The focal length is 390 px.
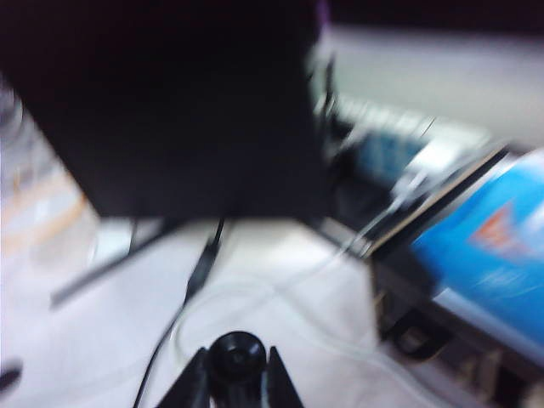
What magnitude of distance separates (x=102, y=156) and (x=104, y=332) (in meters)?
0.216

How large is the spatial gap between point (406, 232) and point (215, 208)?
0.258 metres

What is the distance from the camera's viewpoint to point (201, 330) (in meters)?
0.441

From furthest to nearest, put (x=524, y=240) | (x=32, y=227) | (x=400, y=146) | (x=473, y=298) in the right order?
(x=32, y=227) → (x=400, y=146) → (x=473, y=298) → (x=524, y=240)

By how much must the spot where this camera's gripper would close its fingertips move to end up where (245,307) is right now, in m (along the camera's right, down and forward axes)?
(-0.028, 0.085, 0.356)

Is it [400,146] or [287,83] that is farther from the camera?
[400,146]

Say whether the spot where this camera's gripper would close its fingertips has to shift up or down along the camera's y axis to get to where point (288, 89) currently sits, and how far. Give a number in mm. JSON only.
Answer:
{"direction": "up", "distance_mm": 141}

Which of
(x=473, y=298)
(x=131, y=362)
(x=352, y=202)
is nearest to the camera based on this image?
(x=473, y=298)

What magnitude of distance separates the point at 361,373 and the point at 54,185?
2.075 ft

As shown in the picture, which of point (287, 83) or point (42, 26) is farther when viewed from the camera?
point (42, 26)

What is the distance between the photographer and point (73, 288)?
553 millimetres

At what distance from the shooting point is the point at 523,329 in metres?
0.224

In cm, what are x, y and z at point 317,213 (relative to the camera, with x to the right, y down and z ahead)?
(4.7, 1.3, 45.1)

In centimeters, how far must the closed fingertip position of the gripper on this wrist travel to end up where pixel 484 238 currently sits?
19.4

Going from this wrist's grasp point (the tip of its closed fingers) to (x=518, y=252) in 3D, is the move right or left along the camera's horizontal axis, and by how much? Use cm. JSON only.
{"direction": "right", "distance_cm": 14.5}

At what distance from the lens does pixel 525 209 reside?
239mm

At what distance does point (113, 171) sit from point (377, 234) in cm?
34.6

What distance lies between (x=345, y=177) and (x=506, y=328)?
38.3 centimetres

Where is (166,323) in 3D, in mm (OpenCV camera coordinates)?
(-132, 144, 461)

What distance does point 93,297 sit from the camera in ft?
1.736

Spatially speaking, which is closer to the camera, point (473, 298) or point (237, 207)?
point (473, 298)

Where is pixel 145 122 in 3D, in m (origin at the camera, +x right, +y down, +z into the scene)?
(-0.144, -0.088, 0.426)

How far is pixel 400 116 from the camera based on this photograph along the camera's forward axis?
51.6cm

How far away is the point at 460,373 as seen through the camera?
0.284 m

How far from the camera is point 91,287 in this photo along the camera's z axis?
0.547m

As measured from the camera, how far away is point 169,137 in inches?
17.06

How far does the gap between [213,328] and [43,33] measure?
0.352m
